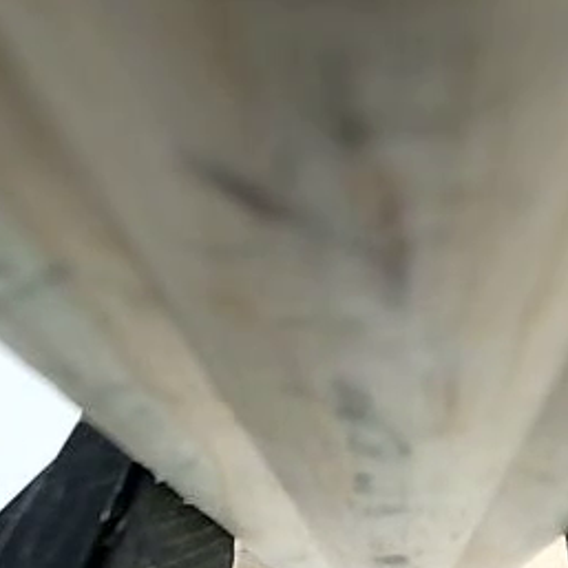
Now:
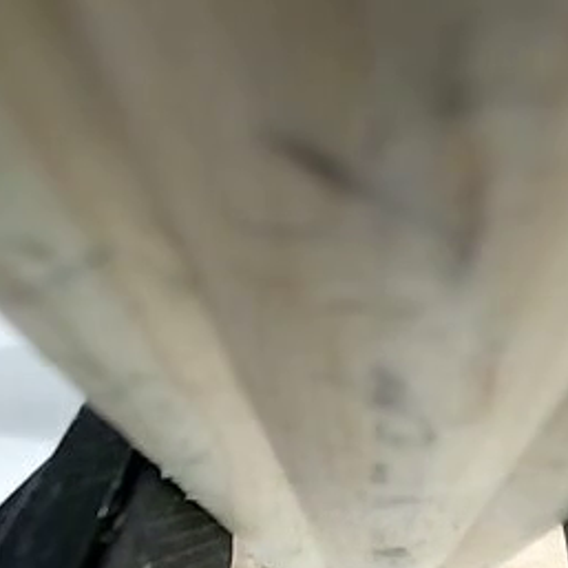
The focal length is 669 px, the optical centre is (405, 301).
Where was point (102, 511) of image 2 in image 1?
on the gripper
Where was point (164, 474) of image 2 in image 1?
on the gripper
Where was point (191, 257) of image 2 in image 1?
moved
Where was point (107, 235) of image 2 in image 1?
moved
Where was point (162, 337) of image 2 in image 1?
moved
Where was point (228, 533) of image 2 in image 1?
on the gripper
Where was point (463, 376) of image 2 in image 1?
moved
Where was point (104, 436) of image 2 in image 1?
on the gripper
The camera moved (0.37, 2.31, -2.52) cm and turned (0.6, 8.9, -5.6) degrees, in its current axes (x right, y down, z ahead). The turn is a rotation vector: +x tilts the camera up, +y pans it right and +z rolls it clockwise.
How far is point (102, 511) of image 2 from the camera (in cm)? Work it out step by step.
Match in image 1: it moves with the camera, so can't triangulate
Depth by eye ≈ 6.1 cm
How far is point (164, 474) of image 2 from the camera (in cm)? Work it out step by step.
Match in image 1: it moves with the camera, so can't triangulate
Depth by eye ≈ 6.6 cm
